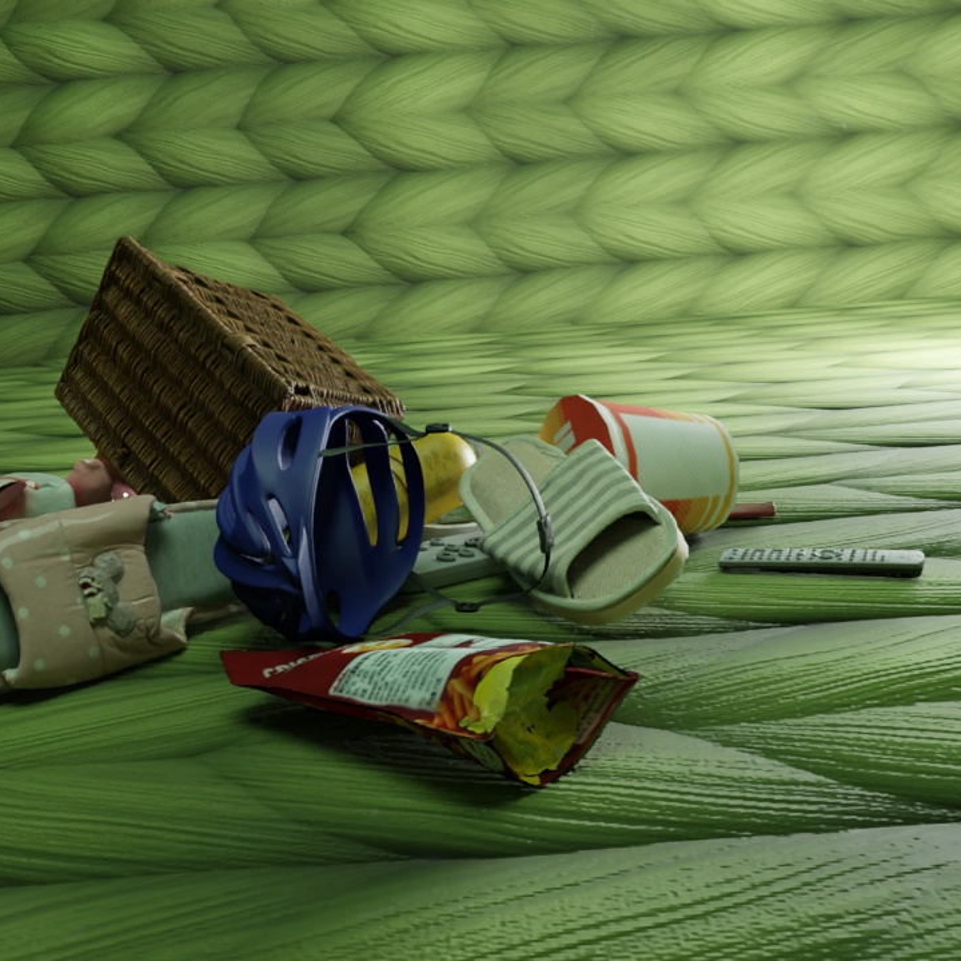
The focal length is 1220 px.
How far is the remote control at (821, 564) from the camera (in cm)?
86.5
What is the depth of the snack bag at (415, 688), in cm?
65.8
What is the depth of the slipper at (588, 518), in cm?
87.4
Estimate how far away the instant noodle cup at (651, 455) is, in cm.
96.5
